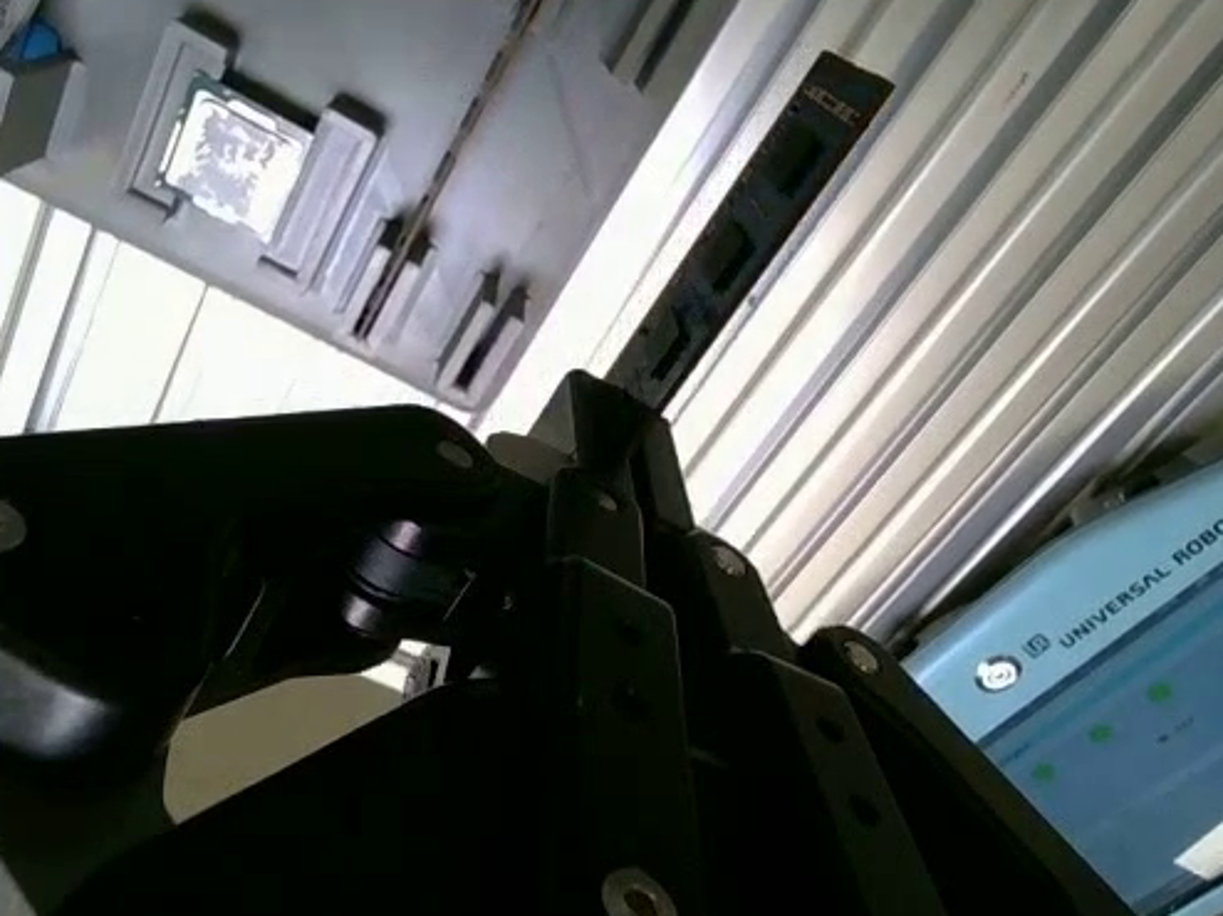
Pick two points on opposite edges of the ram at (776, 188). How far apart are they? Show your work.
Physical size ≈ 5.6 cm
Edge pixels: (636, 394), (858, 69)
Size in the image = √((858 − 636)² + (394 − 69)²) = 394 px
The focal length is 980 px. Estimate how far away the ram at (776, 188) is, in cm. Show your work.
Depth = focal length × physical size ÷ size in the image = 980 × 5.6 ÷ 394 = 13.9 cm
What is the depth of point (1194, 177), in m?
0.31
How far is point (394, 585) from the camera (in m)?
0.10
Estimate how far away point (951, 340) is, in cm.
33.8
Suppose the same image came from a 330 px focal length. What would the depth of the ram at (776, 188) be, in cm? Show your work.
Depth = focal length × physical size ÷ size in the image = 330 × 5.6 ÷ 394 = 4.7 cm
